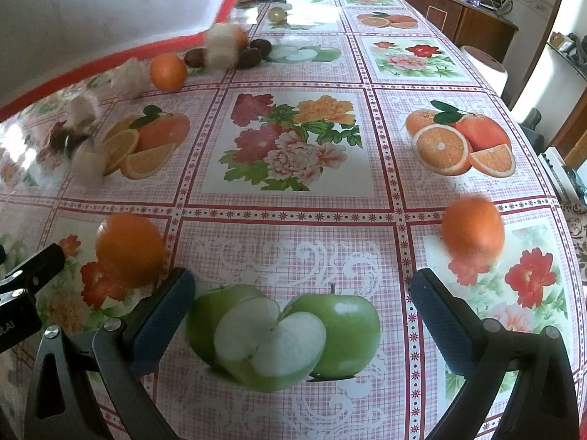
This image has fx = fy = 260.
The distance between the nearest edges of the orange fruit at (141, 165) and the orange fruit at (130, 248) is 46 millimetres.
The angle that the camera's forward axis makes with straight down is 28°.
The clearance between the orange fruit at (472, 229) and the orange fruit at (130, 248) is 133 millimetres.
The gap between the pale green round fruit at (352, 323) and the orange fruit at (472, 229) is 46 millimetres.
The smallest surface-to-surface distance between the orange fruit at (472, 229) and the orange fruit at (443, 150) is 30 millimetres.
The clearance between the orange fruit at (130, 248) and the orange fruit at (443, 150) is 149 millimetres.
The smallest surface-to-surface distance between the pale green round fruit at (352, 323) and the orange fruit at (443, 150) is 87 millimetres.
